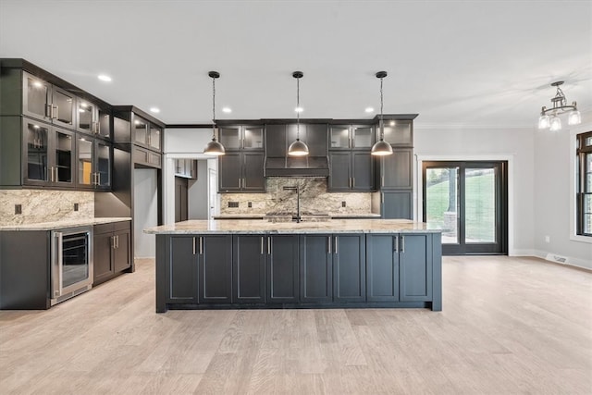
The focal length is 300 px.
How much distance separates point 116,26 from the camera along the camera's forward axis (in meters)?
2.66

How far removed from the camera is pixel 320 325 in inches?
113

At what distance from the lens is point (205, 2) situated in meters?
2.33

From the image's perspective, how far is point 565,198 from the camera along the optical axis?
5523mm

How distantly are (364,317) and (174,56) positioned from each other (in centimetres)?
336

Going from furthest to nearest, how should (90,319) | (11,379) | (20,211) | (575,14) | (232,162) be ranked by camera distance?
(232,162) > (20,211) > (90,319) > (575,14) > (11,379)

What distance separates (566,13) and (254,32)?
260 cm

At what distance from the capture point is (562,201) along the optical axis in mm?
5574

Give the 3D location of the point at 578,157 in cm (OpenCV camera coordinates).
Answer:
(493, -69, 531)

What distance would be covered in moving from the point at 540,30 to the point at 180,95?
4235 millimetres

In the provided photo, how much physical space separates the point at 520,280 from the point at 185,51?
17.3 ft

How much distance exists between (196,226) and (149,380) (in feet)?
5.71

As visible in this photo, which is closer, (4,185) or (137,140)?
(4,185)

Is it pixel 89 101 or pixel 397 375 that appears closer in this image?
pixel 397 375

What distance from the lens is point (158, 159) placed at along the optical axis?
5863 mm

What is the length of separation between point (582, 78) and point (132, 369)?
225 inches

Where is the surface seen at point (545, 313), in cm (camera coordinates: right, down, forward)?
(257, 119, 314)

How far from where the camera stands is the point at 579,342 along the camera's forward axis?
8.21ft

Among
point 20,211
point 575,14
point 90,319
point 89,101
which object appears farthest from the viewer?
point 89,101

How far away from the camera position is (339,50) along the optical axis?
309 centimetres

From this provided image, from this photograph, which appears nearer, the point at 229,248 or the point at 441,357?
the point at 441,357

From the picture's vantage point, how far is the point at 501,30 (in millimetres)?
2752

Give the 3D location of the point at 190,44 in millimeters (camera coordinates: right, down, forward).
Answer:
(-1037, -1494, 2980)
